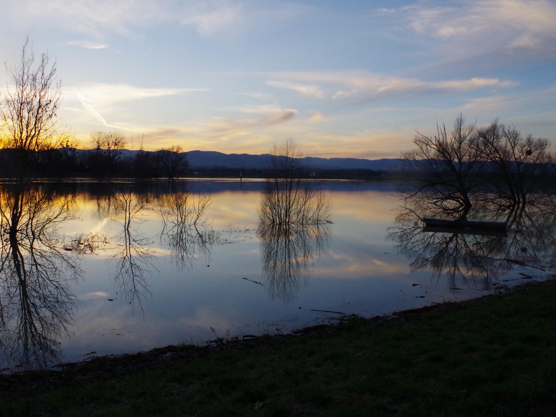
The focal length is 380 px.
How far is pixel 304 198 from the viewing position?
2490 centimetres

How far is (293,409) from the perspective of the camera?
4.16 m

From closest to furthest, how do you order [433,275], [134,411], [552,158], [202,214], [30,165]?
[134,411] → [433,275] → [30,165] → [202,214] → [552,158]

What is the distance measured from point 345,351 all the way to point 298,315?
269 centimetres

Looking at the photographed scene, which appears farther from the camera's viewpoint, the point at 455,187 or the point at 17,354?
the point at 455,187

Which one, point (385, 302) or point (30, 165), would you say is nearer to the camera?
point (385, 302)

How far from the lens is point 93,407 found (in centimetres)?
449

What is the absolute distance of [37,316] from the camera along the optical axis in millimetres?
8485

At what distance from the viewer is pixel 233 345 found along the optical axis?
6738 mm

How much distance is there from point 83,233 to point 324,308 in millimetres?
14873

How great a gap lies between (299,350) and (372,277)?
6.16 meters

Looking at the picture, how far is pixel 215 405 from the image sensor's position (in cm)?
432

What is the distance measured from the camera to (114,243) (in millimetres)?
16893

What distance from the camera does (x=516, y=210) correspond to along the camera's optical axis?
1362 inches

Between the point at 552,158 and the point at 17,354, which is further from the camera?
the point at 552,158

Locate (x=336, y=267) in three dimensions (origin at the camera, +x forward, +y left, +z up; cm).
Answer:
(1303, -202, -204)

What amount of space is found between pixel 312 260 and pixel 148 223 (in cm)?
1225

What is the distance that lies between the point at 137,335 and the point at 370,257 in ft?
32.0

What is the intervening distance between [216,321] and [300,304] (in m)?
2.17

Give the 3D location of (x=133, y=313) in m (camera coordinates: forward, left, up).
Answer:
(8.73, 3.31, -2.40)

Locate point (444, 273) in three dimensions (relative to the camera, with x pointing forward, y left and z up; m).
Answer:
(12.56, -5.53, -2.14)

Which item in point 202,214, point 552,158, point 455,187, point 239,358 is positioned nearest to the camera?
point 239,358

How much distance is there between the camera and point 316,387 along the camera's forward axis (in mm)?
4619
